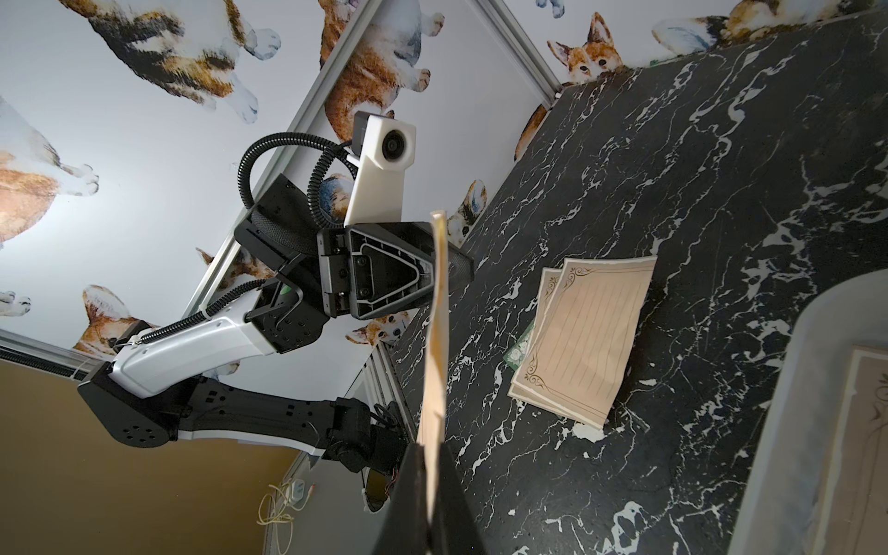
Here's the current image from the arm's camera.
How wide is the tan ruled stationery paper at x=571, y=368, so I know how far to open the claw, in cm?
Just about 12.0 centimetres.
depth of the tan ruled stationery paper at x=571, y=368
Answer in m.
About 0.376 metres.
